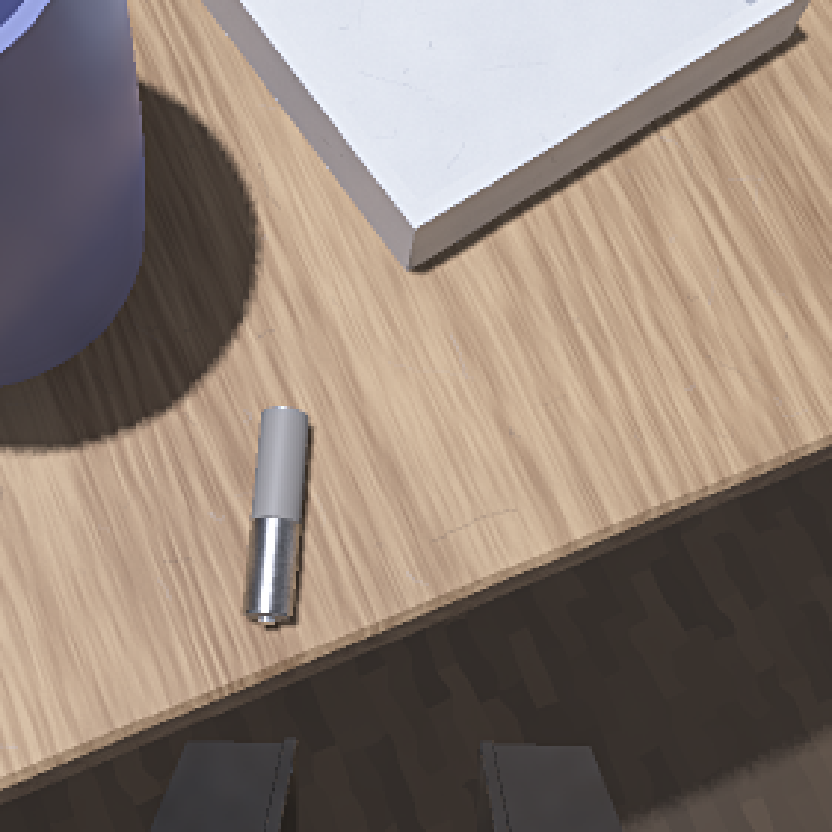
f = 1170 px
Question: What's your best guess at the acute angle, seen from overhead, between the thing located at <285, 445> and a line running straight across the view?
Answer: ~87°.

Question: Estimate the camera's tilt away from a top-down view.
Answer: ~20°.

